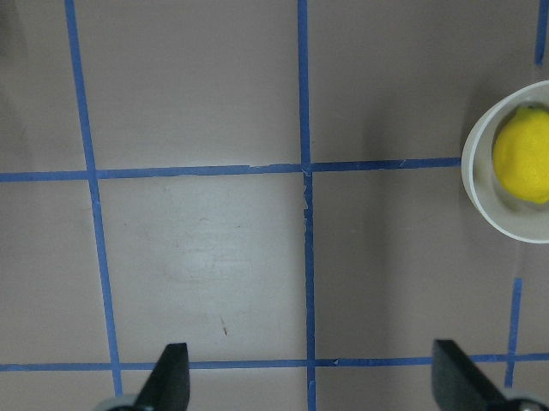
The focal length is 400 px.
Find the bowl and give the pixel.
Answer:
(479, 197)

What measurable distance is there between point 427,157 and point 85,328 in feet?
1.47

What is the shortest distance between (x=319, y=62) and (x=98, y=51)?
0.746ft

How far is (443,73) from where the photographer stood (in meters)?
0.41

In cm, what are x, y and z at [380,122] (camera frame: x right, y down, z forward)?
(10.5, -8.6, 42.4)

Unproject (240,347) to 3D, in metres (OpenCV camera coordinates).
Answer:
(-0.050, 0.174, 0.487)

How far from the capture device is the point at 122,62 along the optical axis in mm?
413

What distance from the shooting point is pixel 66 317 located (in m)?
0.48

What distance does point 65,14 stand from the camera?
402mm

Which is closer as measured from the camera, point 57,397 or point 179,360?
point 179,360

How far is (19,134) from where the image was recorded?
0.43 m

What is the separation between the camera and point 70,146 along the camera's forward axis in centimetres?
43.6

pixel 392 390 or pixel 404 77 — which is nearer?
pixel 404 77

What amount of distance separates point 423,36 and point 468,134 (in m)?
0.11

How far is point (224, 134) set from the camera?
43.0 centimetres

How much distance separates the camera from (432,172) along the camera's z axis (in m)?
0.44

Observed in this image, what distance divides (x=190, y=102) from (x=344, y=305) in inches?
11.33

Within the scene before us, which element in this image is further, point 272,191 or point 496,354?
point 496,354
